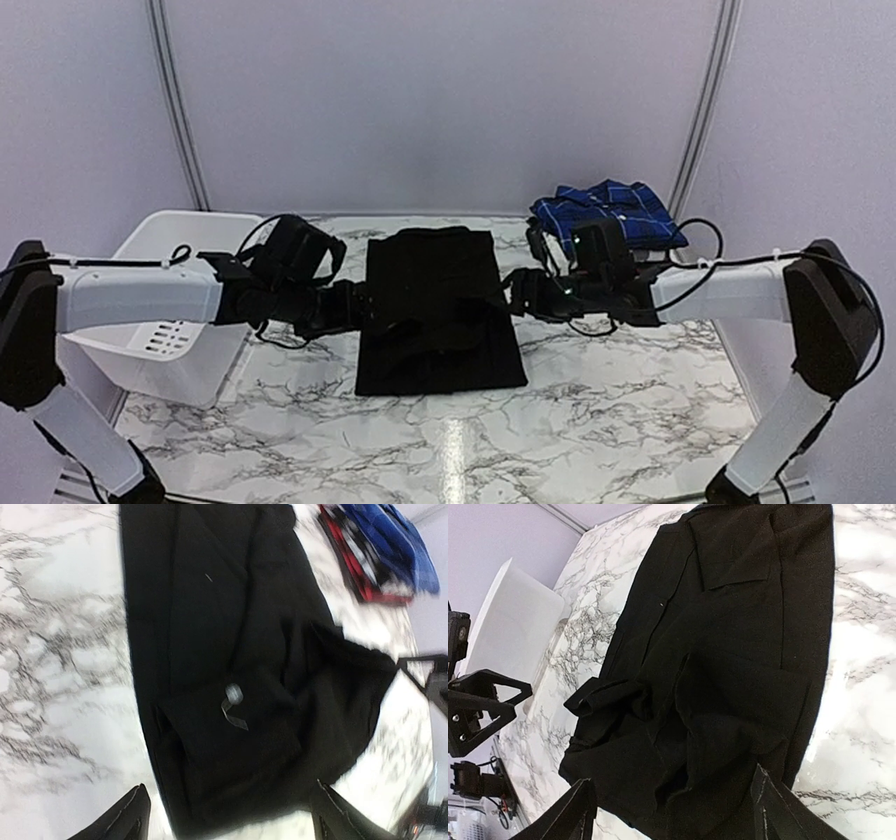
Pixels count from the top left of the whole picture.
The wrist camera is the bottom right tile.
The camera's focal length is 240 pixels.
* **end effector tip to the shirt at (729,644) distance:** 0.155 metres
